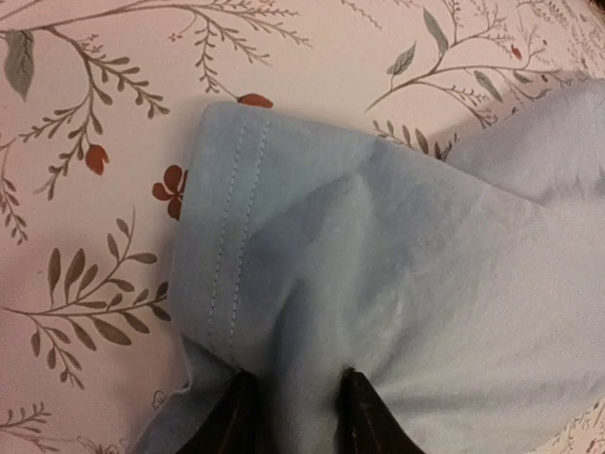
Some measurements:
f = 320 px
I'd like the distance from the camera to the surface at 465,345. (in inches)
4 inches.

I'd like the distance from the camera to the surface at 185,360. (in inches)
4 inches.

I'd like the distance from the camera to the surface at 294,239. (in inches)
4 inches.

